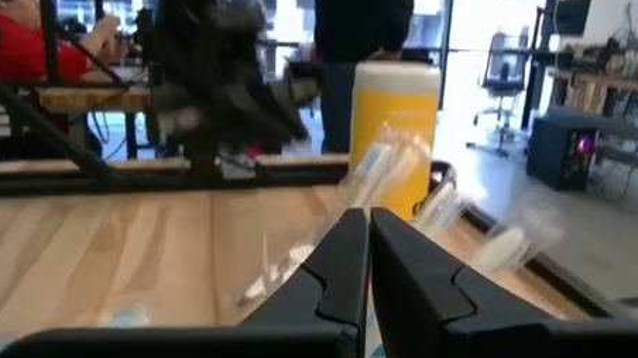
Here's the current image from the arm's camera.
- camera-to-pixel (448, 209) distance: 291 mm
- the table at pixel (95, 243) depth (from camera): 541 mm
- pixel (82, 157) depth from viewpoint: 676 mm
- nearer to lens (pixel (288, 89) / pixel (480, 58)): pixel (288, 89)
